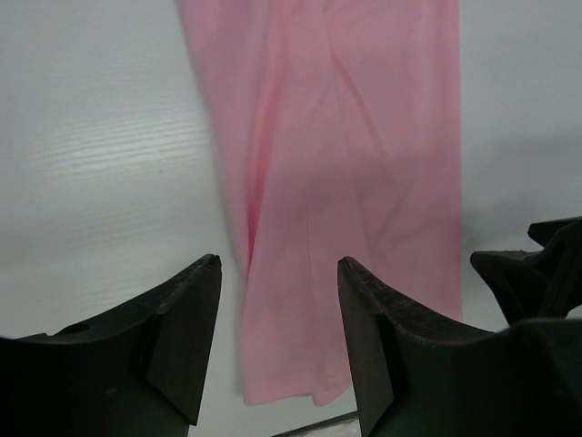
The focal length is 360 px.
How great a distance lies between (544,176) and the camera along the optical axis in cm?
33.3

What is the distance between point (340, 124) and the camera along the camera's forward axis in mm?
277

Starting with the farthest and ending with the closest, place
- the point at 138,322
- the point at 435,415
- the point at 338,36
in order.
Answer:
1. the point at 338,36
2. the point at 138,322
3. the point at 435,415

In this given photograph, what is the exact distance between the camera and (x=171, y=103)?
249 mm

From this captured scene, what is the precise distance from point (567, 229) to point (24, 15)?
334 mm

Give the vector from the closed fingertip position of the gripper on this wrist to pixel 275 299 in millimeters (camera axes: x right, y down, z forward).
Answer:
(-9, 44, 133)

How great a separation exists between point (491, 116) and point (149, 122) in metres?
0.28

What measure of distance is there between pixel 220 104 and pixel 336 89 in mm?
89

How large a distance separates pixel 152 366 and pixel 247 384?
0.23 meters

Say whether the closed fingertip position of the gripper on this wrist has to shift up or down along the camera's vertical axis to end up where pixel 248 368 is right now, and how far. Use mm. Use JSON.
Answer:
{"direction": "down", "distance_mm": 100}

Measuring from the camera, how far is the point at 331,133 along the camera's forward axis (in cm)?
27.6

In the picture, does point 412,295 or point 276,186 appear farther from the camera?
point 412,295

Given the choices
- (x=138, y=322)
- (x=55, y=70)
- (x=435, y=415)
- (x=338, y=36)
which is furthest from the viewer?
(x=338, y=36)

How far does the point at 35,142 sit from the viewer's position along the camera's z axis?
234 mm

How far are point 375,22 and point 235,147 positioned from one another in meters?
0.14

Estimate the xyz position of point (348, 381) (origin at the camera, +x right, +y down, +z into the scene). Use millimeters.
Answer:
(48, 138, 309)

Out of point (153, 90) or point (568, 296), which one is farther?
point (153, 90)

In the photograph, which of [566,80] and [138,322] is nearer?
[138,322]

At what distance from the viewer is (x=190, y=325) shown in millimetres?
107

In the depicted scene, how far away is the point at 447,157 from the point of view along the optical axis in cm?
30.6

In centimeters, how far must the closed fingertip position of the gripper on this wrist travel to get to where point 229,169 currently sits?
13.4

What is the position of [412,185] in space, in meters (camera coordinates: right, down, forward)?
(0.101, -0.032, 0.301)

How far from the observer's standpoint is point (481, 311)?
33.6cm

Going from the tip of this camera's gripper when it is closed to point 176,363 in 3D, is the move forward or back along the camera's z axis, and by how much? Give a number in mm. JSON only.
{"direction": "back", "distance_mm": 54}

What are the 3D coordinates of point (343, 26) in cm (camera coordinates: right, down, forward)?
(3.7, -14.7, 26.5)

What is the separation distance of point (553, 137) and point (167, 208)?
1.145 feet

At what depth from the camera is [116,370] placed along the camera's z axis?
6.3cm
